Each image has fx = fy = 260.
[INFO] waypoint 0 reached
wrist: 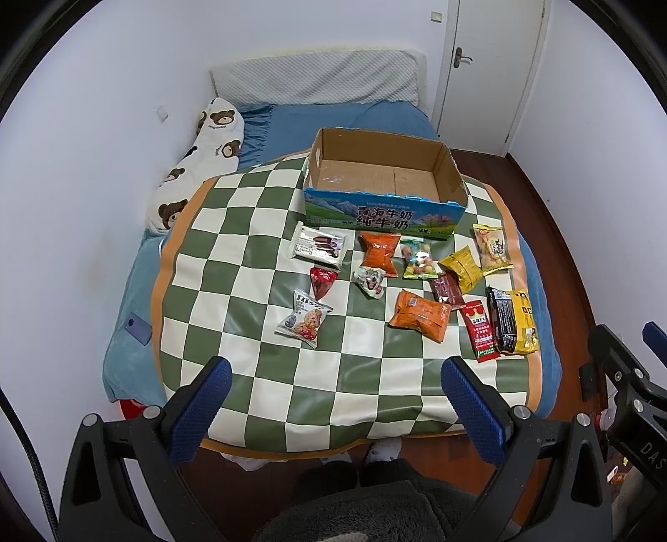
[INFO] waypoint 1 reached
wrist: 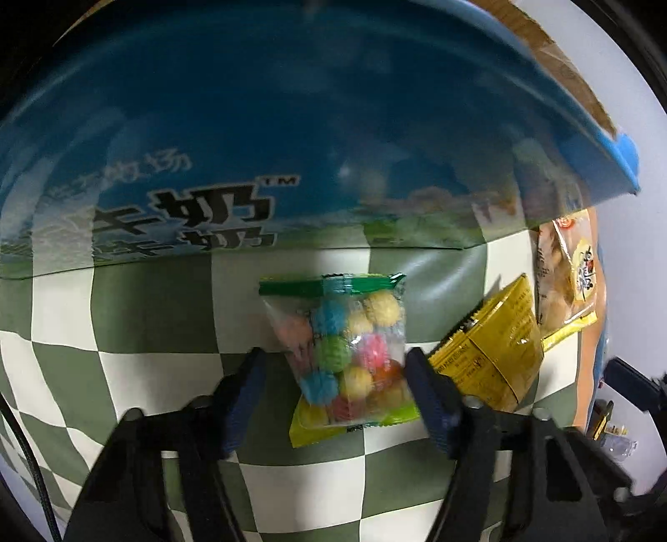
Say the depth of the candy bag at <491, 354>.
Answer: Approximately 13.4 centimetres.
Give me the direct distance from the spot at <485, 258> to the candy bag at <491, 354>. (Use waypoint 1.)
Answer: Somewhere around 6.5 centimetres.
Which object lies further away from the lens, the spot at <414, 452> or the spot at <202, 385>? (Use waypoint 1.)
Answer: The spot at <414, 452> is the more distant one.
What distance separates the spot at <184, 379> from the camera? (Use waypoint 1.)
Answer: The camera is 11.5 centimetres from the spot at <184, 379>.
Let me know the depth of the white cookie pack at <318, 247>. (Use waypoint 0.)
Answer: Around 43.3 centimetres.
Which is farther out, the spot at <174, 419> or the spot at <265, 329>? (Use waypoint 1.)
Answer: The spot at <265, 329> is more distant.
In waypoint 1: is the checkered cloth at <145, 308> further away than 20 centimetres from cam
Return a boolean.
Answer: false
